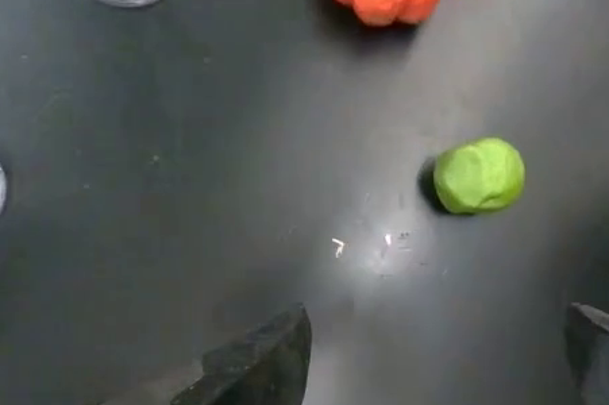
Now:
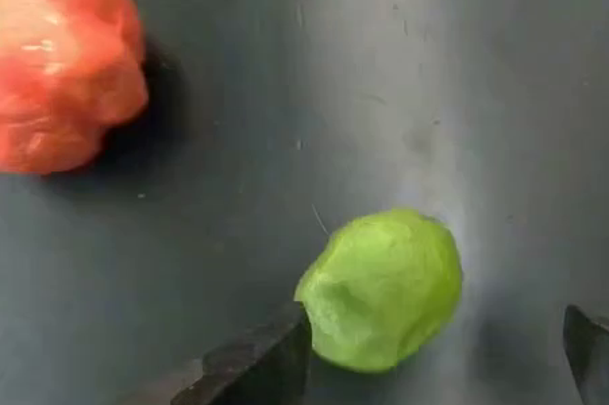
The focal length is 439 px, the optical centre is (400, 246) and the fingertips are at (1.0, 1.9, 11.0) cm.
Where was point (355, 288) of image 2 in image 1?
[481, 163]
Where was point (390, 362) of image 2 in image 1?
[473, 205]
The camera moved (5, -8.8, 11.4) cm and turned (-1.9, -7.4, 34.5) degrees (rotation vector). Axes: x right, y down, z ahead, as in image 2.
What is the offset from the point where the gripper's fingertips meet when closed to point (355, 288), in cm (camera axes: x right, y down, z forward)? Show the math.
In image 1: (481, 163)
Lens distortion: small
Corrected for the turn = (481, 163) rotated by (1.9, 7.4, -34.5) degrees = (470, 97)
Parallax in y = 97 - 288 = -191 px
Pixels from centre = 97 - 246 = -149 px
Depth = (focal length * move down - pixels from centre * move ahead) / parallax = (439 * (-8.8) - (-149) * 11.4) / (-191) = (-3863.2 - (-1698.6)) / (-191) = -2164.6 / (-191) = 11.3 cm
Right of the camera = (x - centre x) * depth / focal length = (355 - 400) * 11.3 / 439 = -1.2 cm
Down from the camera = (y - centre y) * depth / focal length = (288 - 246) * 11.3 / 439 = 1.1 cm
From the fingertips = (right, down, depth) - fingertips = (-1.2, 1.1, 11.3) - (1.0, 1.9, 11.0) = (-2.2, -0.8, 0.3) cm
Between the fingers? maybe
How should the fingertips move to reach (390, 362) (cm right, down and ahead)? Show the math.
In image 1: (473, 205)
Lens distortion: small
Corrected for the turn = (473, 205) rotated by (1.9, 7.4, -34.5) degrees = (488, 138)
Parallax in y = 138 - 362 = -224 px
Pixels from centre = 138 - 246 = -108 px
Depth = (focal length * move down - pixels from centre * move ahead) / parallax = (439 * (-8.8) - (-108) * 11.4) / (-224) = (-3863.2 - (-1231.2)) / (-224) = -2632 / (-224) = 11.8 cm
Right of the camera = (x - centre x) * depth / focal length = (390 - 400) * 11.8 / 439 = -0.3 cm
Down from the camera = (y - centre y) * depth / focal length = (362 - 246) * 11.8 / 439 = 3.1 cm
From the fingertips = (right, down, depth) - fingertips = (-0.3, 3.1, 11.8) - (1.0, 1.9, 11.0) = (-1.3, 1.2, 0.8) cm
Between the fingers? maybe
